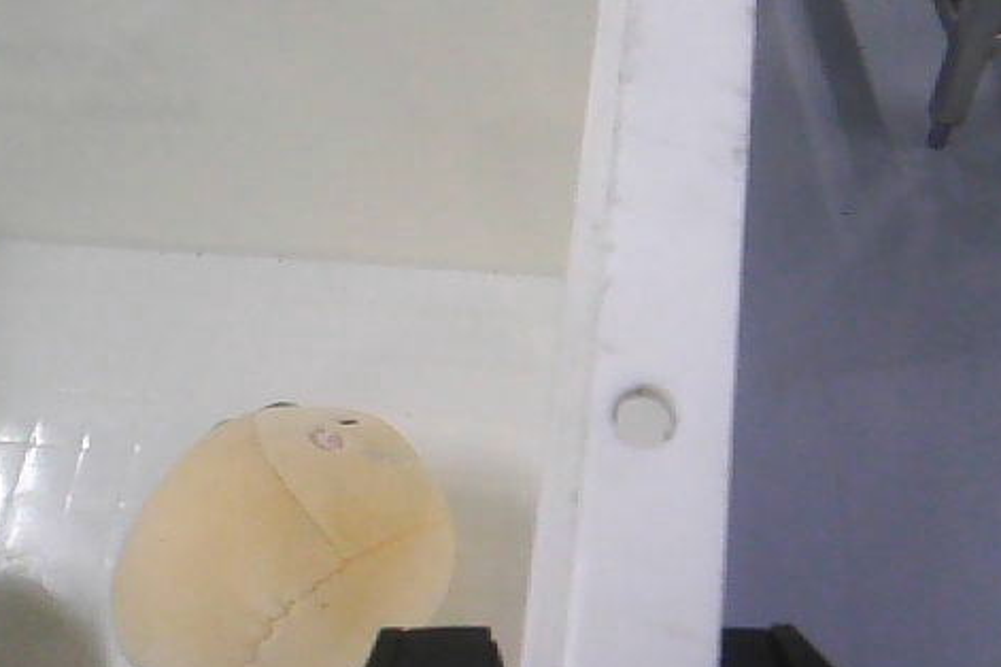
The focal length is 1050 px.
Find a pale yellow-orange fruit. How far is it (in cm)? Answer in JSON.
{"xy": [281, 559], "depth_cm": 26.6}
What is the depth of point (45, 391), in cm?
34.8
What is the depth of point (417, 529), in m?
0.29
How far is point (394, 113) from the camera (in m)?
0.28
